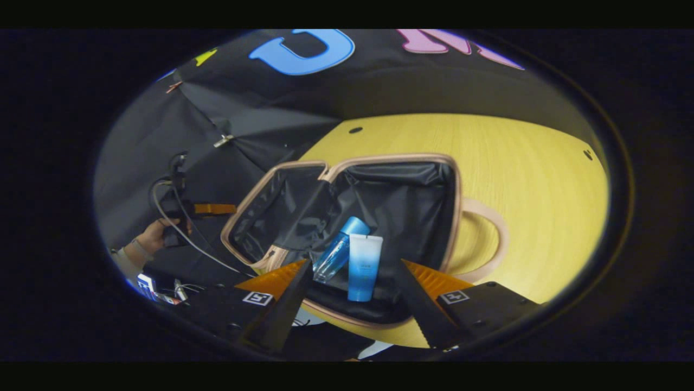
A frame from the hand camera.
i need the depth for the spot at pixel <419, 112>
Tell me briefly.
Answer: Depth: 43.0 cm.
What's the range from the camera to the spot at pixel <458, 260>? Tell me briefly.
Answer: It's 19.0 cm away.
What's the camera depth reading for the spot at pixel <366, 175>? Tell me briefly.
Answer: Looks like 29.8 cm.
